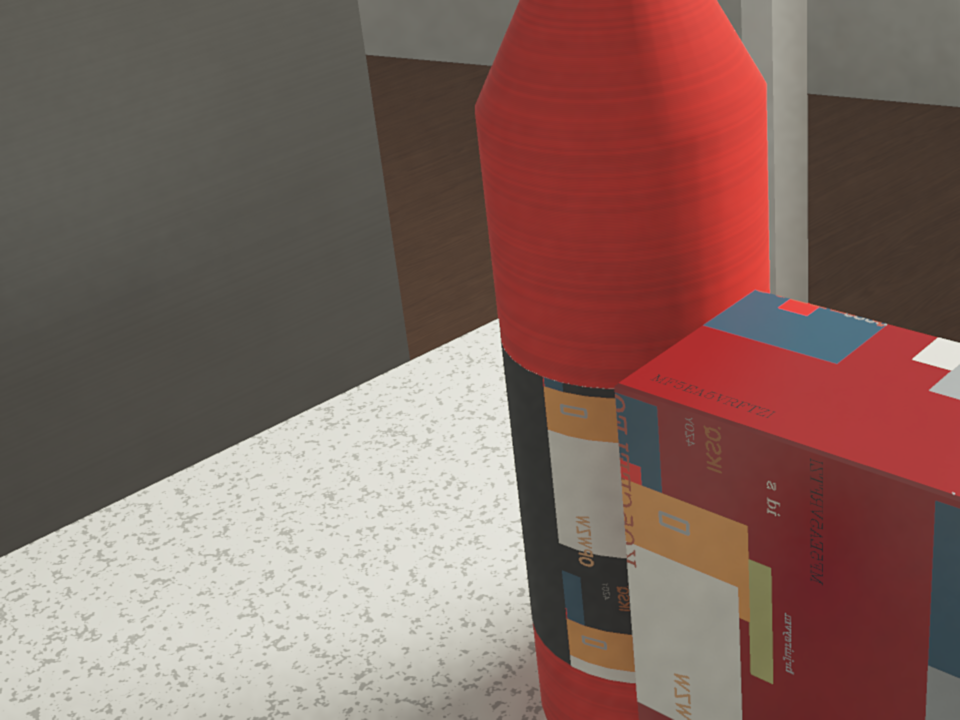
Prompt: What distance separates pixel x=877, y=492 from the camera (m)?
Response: The depth of pixel x=877, y=492 is 0.336 metres.

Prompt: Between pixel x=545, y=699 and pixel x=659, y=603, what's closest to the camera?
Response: Looking at pixel x=545, y=699 and pixel x=659, y=603, what sits nearer the lens is pixel x=659, y=603.

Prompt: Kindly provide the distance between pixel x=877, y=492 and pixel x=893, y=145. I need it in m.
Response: The distance of pixel x=877, y=492 from pixel x=893, y=145 is about 3.356 metres.

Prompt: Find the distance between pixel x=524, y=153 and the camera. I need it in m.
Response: In camera coordinates, pixel x=524, y=153 has a depth of 0.432 metres.

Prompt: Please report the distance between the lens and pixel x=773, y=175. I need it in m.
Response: From the lens, pixel x=773, y=175 is about 2.442 metres away.

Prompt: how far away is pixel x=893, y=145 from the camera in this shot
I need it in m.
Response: From the viewpoint of this photo, pixel x=893, y=145 is 3.531 metres away.

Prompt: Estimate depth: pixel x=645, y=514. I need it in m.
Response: From the lens, pixel x=645, y=514 is about 0.393 metres away.

